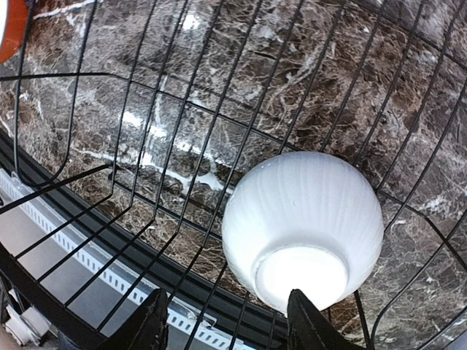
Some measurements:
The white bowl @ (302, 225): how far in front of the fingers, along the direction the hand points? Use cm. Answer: 3.6
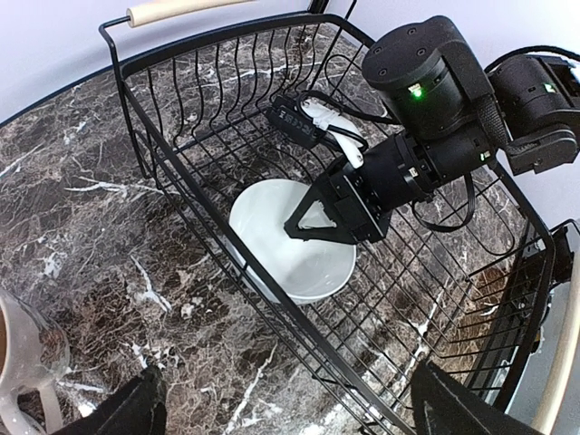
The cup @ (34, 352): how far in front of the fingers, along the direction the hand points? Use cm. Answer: 4.1
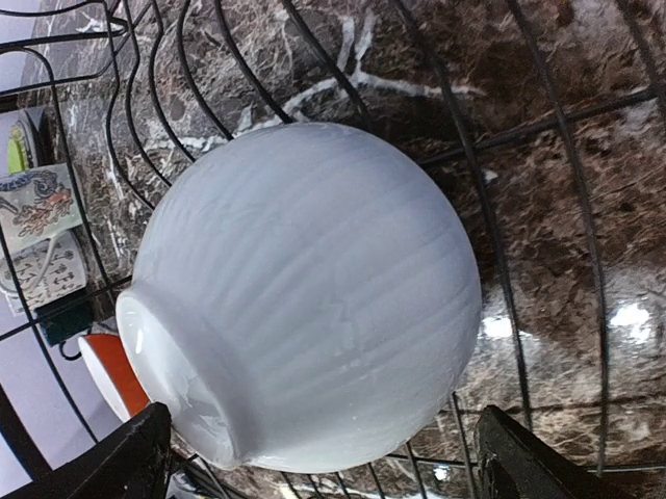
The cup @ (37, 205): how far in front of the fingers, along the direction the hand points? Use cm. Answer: 20.9
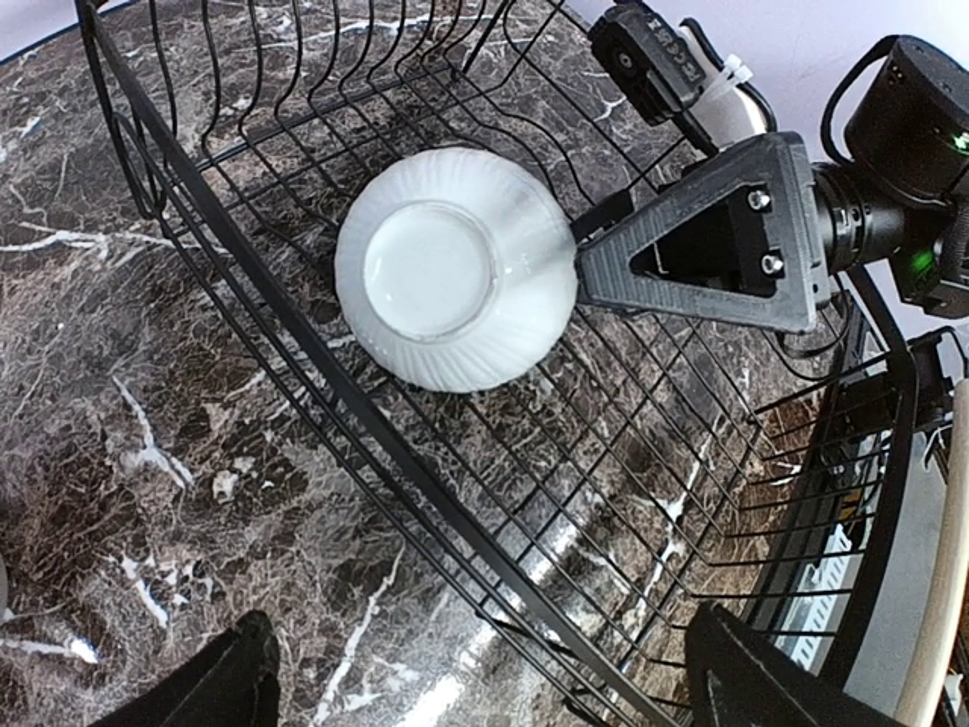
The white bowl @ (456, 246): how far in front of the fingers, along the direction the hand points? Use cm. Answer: 13.5
